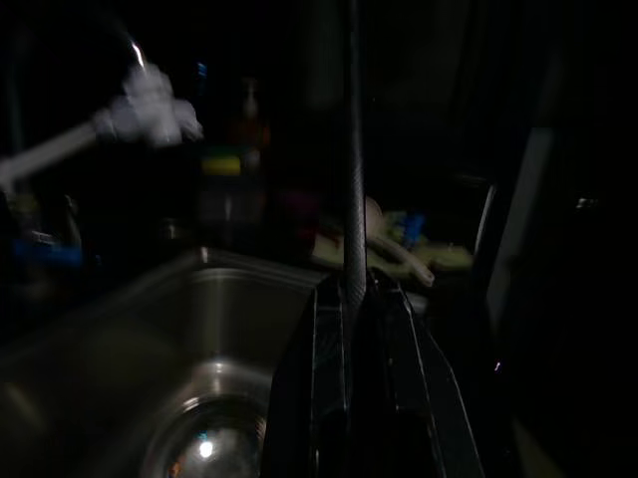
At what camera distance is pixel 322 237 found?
28.02 inches

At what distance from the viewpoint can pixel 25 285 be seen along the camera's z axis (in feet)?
1.438

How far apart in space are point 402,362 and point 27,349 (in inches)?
17.23

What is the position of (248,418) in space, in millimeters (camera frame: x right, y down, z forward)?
(-91, 231, 505)

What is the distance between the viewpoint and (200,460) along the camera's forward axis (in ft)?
1.548

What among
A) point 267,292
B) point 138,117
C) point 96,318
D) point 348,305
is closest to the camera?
point 348,305

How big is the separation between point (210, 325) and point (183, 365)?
6.8cm

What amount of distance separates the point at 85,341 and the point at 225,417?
189 millimetres

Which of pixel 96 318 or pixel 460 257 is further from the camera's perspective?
pixel 460 257

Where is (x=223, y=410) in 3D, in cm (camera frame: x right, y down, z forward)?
(-12.2, 22.0, 50.4)

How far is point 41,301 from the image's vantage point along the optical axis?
0.438 metres

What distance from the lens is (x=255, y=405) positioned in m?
0.505

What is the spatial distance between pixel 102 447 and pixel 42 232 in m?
0.254

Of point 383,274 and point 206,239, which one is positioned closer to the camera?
point 383,274

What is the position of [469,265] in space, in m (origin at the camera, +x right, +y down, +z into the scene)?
(0.240, 0.050, 0.661)

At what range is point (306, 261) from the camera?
63.8cm

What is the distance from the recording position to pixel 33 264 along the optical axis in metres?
0.428

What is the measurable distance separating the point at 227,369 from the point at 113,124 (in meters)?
0.430

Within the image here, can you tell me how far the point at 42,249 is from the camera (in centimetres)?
42.1

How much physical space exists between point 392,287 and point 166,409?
54.9 cm

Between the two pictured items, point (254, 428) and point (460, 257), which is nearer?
point (254, 428)

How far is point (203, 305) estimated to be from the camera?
0.597m

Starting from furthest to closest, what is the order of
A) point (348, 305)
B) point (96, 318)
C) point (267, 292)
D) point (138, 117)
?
point (267, 292) > point (96, 318) > point (138, 117) > point (348, 305)
